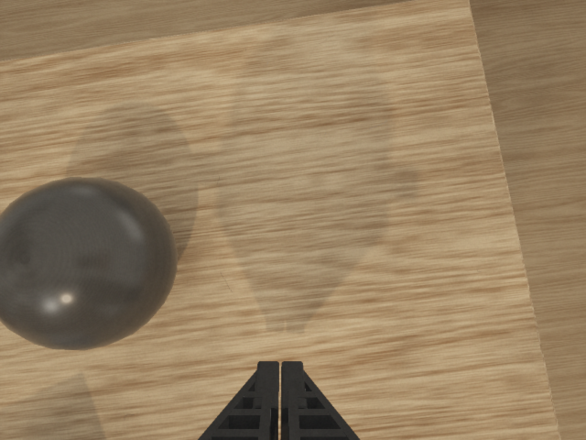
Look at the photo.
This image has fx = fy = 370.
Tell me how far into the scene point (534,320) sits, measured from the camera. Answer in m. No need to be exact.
I'd estimate 0.17 meters.
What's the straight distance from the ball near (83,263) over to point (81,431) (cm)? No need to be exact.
That's roughly 10 centimeters.
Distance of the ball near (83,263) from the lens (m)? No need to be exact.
About 0.12 meters from the camera.
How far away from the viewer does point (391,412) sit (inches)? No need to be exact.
7 inches.
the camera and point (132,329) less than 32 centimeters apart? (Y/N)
Y.
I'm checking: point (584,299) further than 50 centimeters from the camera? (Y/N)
Y.
